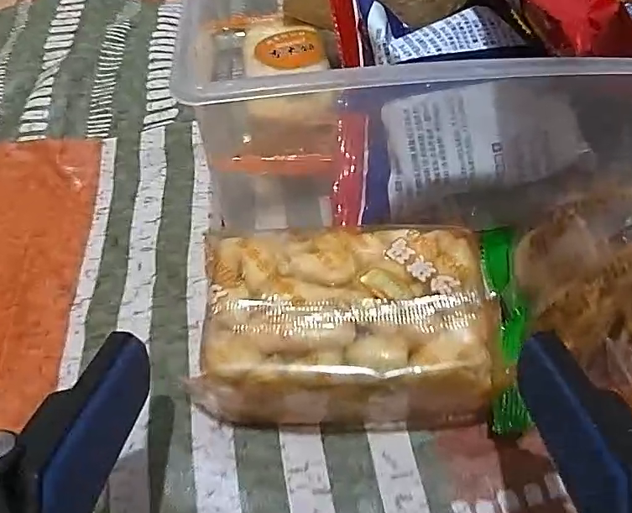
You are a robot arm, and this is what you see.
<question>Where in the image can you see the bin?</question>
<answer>502,70</answer>
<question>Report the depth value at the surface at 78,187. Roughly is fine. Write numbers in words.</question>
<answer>twenty centimetres</answer>
